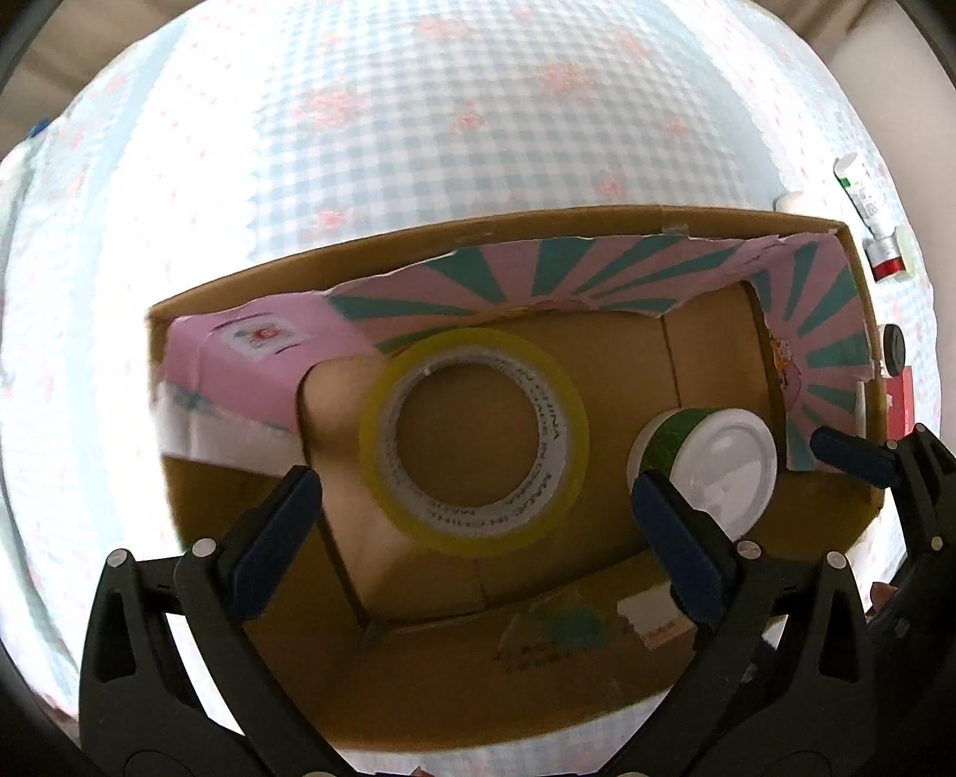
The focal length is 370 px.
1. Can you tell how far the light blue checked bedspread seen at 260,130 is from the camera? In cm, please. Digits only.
19.9
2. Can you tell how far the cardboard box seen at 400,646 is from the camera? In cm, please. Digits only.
14.8
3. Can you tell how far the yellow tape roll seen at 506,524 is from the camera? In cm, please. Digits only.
15.2
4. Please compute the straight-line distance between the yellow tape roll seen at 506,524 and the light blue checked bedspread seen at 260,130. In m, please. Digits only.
0.311
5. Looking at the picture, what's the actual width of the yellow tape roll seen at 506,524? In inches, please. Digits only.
3.9
